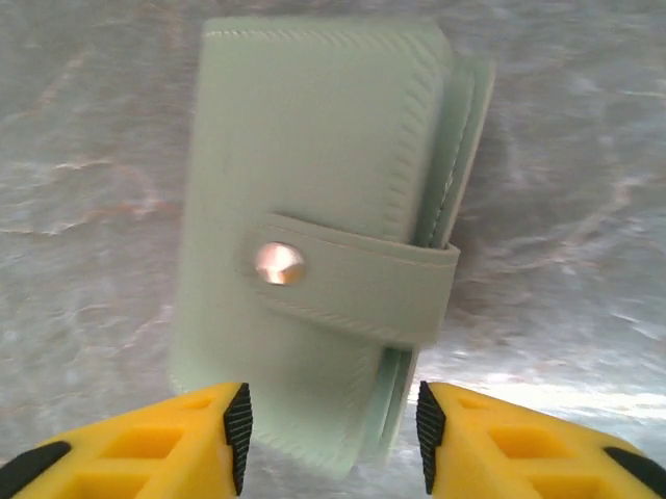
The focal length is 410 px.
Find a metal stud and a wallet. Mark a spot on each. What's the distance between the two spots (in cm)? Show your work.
Metal stud: at (278, 264), depth ≈ 8.8 cm
Wallet: at (338, 125), depth ≈ 8.0 cm
Gap across the image ≈ 3.0 cm
Depth gap = 8.8 − 8.0 = 0.8 cm
Total distance = √(gap across the image² + depth gap²) = √(3.0² + 0.8²) = 3.1 cm
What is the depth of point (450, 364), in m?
0.123
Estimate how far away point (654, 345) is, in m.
0.107
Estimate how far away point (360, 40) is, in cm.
7.7
